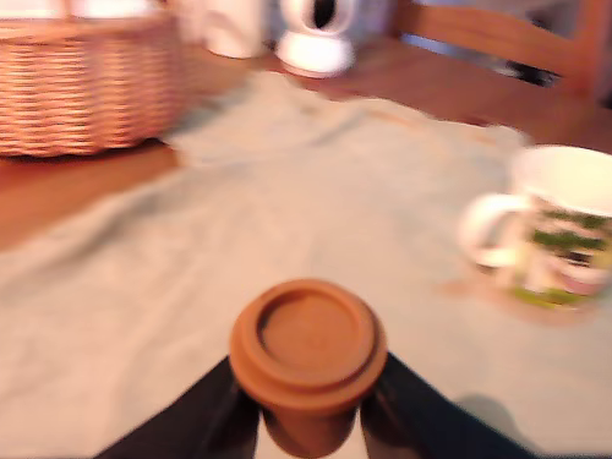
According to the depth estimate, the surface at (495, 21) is 33.2 inches from the camera.
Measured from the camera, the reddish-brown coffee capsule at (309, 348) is 3.9 inches away.
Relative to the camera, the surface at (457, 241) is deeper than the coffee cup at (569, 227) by 3.5 inches.
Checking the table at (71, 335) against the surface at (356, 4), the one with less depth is the table at (71, 335).
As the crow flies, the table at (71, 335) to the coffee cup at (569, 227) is 11.4 inches.
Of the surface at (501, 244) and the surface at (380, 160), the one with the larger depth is the surface at (380, 160).
